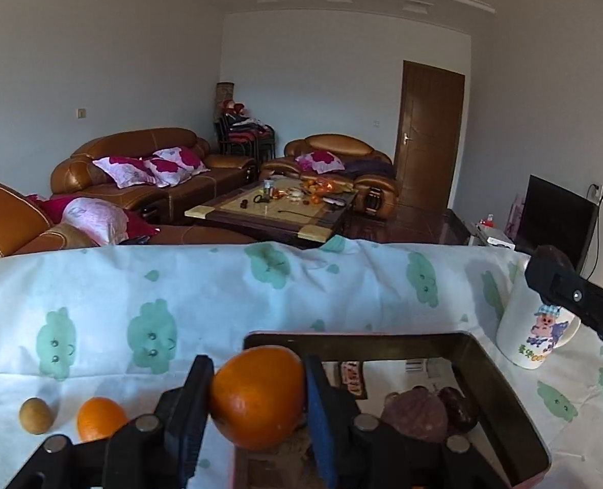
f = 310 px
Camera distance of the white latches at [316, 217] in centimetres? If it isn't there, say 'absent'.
absent
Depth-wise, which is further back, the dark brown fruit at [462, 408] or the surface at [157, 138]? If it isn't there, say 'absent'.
The surface at [157, 138]
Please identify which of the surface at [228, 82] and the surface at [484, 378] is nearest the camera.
The surface at [484, 378]
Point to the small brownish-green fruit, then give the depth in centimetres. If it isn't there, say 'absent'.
[36, 414], 12.9 cm
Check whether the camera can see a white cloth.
Yes
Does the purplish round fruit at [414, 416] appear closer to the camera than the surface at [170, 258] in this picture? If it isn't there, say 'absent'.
Yes
